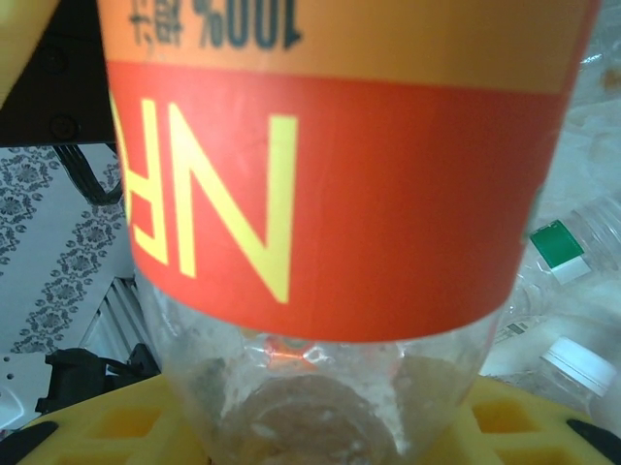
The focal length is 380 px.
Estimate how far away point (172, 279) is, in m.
0.056
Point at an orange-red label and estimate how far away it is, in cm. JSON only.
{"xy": [335, 162], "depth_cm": 4.6}
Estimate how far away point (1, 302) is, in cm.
63.4
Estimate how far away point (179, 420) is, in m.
0.064
